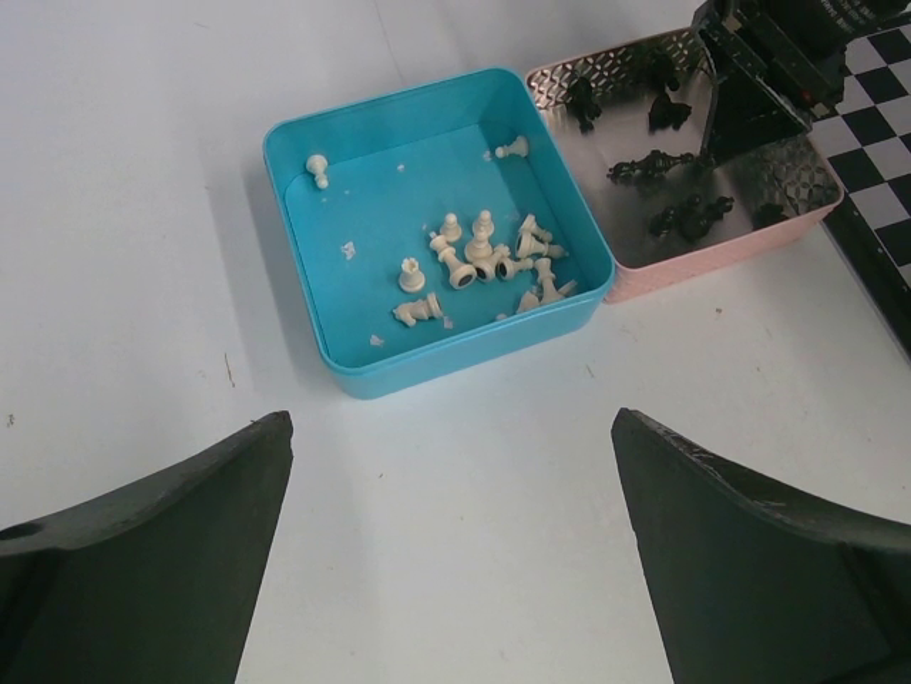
(1) Can you tell how far the blue tray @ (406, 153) is from the camera (mm)?
Solution: In camera coordinates, the blue tray has a depth of 424 mm.
(2) How far in front of the tool tip does the chessboard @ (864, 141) sit along the approach axis, ignoring sideways offset (mm)?
Solution: Moving straight along its axis, the tool tip reaches the level of the chessboard after 305 mm.
(3) how much left or right till im lined up with the blue tray
Use mm.
Solution: The side offset from the fingertips to the blue tray works out to 38 mm to the left.
